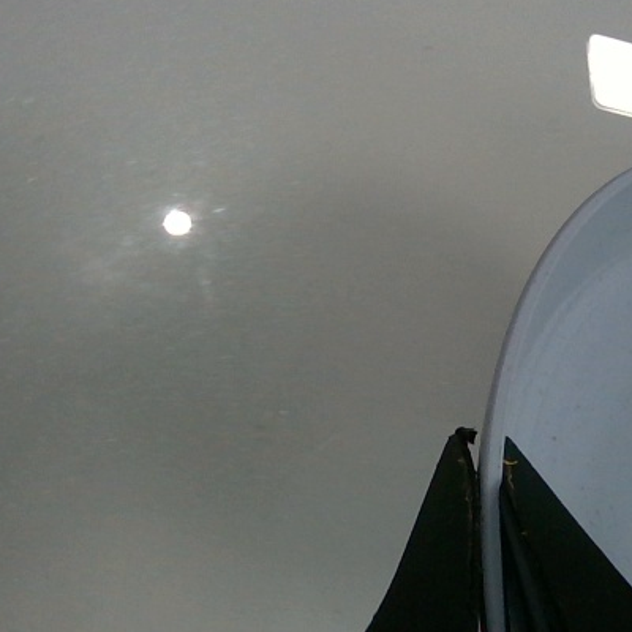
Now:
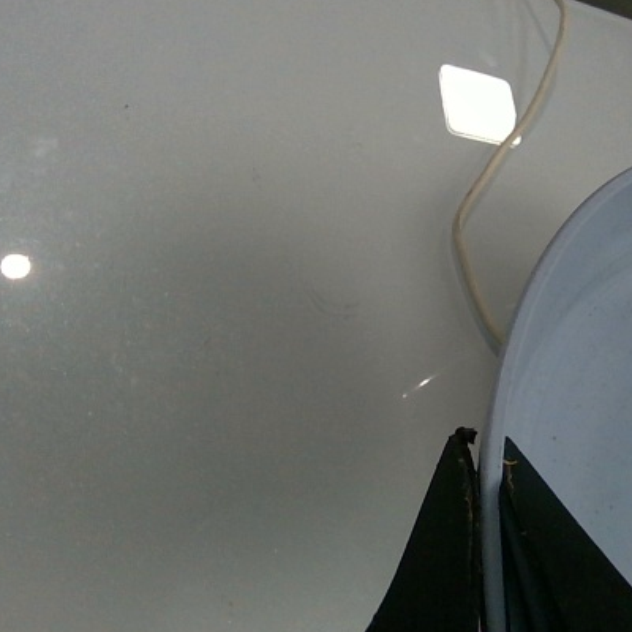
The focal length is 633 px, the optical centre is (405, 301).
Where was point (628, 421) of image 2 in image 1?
moved
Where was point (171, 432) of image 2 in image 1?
hidden
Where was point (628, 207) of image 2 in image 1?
moved
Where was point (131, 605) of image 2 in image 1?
hidden
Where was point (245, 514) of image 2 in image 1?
hidden
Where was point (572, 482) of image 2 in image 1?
moved
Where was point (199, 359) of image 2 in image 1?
hidden
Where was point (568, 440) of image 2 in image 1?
moved
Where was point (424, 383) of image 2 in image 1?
out of view
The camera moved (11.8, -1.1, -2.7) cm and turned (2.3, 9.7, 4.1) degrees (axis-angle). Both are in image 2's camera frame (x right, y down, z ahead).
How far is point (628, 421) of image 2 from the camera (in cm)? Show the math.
Same point in image 1: it moved, so can't triangulate
Depth ≈ 13.0 cm
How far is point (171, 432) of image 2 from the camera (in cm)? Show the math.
Same point in image 1: hidden, so can't triangulate
Depth ≈ 32.1 cm
